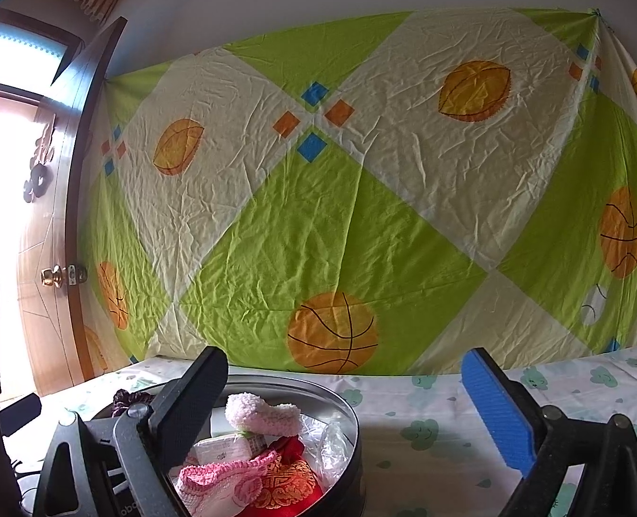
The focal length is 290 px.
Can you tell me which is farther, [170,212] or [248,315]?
[170,212]

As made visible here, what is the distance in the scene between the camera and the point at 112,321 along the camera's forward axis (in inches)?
24.58

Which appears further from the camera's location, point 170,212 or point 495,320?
point 170,212

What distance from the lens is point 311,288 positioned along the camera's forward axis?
439mm

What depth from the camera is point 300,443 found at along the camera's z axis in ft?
0.797

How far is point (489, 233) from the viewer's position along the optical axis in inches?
14.34

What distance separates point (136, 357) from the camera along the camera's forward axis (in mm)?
613

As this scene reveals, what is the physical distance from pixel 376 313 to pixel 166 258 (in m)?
0.412

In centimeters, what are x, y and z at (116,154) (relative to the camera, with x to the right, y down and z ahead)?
(-52.8, -26.8, 58.3)

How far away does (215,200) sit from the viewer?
0.485 meters

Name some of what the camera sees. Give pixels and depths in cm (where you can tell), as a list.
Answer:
- cloud-print cloth (600, 395)
- red embroidered pouch (284, 498): 15.0 cm
- tin (341, 413): 25.8 cm

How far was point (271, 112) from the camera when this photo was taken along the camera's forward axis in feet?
1.483

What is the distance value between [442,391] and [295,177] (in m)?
0.393

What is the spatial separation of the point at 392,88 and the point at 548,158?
27.3cm

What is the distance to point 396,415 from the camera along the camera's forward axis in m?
0.321

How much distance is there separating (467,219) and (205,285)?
1.469 ft

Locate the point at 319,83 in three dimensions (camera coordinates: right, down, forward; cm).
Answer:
(-0.4, -29.7, 42.7)

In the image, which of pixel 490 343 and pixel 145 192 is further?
pixel 145 192
